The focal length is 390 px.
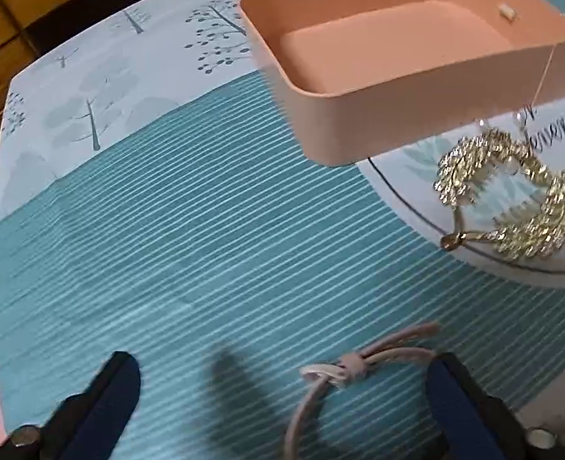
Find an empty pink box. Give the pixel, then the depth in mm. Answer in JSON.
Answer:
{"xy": [414, 41], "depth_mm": 225}

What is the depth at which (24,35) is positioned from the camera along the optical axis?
69.8 centimetres

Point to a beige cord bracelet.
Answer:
(332,430)

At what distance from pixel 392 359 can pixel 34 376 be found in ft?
0.560

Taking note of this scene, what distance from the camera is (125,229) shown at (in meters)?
0.188

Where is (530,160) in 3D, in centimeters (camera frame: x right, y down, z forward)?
(12.2, -3.6, 16.0)

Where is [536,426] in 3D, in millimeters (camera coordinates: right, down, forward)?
(99, 74, 112)

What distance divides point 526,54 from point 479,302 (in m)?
0.123

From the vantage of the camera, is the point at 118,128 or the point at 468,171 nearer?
the point at 468,171

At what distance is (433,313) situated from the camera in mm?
142

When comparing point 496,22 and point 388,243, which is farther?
point 496,22

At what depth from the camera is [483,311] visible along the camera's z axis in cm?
13.9

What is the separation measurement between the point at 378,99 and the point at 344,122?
1.8 cm

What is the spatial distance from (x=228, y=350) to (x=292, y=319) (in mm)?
29

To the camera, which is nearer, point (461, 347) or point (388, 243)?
point (461, 347)

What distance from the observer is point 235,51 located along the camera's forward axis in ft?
0.810

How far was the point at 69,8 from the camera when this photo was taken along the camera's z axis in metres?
0.713

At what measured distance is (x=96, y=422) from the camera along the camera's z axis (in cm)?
7.8

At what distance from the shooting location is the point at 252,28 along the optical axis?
17.7 centimetres
